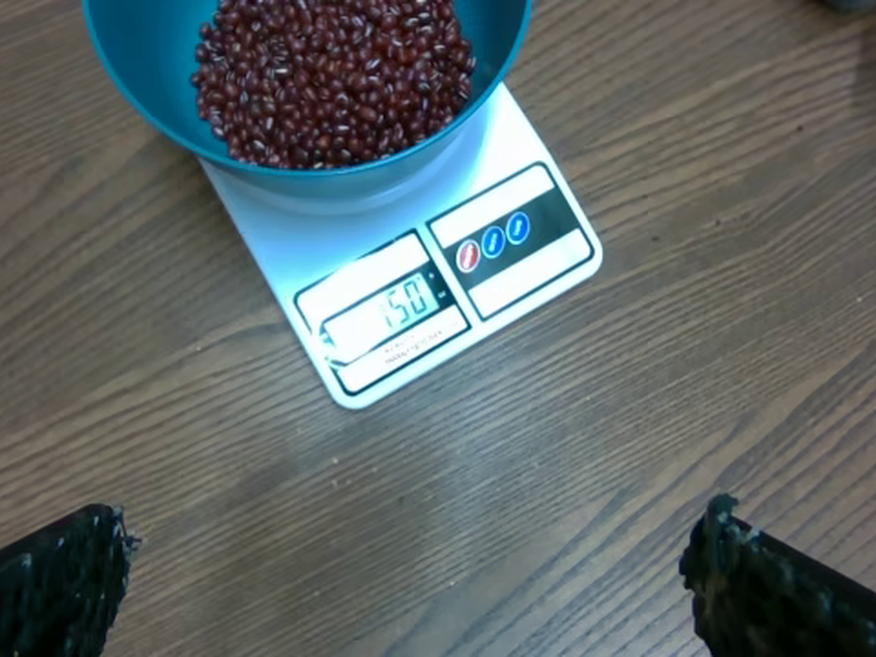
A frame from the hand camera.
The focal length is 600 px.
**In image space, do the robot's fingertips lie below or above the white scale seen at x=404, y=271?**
Below

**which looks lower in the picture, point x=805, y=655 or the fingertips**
Point x=805, y=655

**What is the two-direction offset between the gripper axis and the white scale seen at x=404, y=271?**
Left by 0.2 inches, down by 1.1 inches

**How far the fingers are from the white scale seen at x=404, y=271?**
About 8.0 inches

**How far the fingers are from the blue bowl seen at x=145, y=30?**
About 9.7 inches

